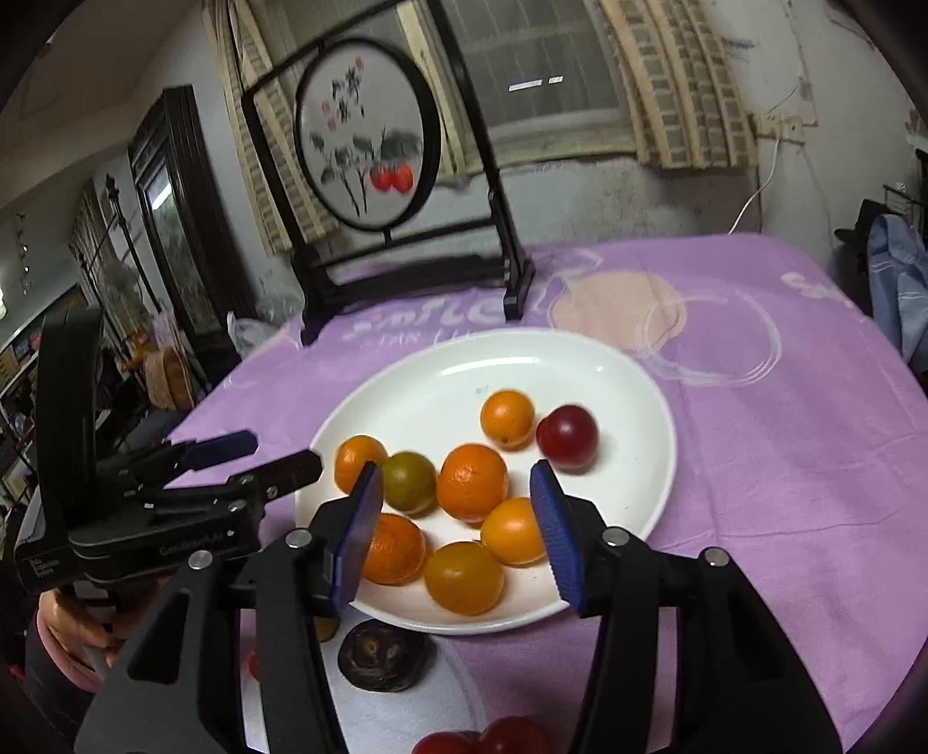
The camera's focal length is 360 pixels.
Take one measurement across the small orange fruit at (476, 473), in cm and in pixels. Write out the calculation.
Actual span ≈ 4.3 cm
Opposite edges: (457, 518), (488, 447)
Span in the image = √((488 − 457)² + (518 − 447)²) = 77 px
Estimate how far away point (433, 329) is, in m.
0.423
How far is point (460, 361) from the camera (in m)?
0.327
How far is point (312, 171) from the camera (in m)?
0.476
